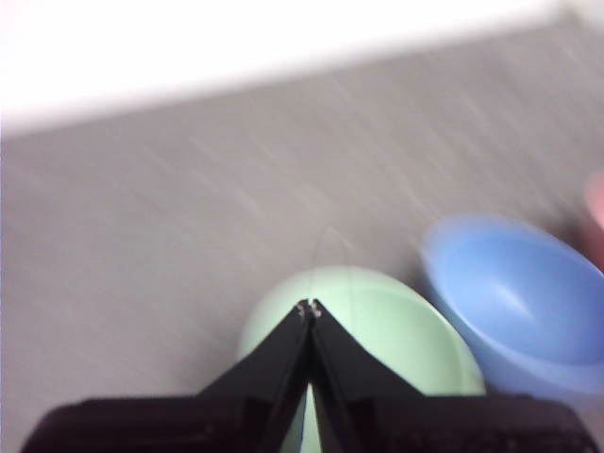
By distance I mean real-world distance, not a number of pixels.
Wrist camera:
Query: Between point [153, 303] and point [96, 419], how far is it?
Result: ~42.1 centimeters
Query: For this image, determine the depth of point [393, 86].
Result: ~80.2 centimeters
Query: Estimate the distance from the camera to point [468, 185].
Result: ~57.4 centimeters
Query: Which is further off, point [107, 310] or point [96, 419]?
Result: point [107, 310]
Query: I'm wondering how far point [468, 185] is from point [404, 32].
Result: ~44.5 centimeters
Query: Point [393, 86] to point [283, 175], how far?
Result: ~32.7 centimeters
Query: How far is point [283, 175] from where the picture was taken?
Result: ~61.8 centimeters
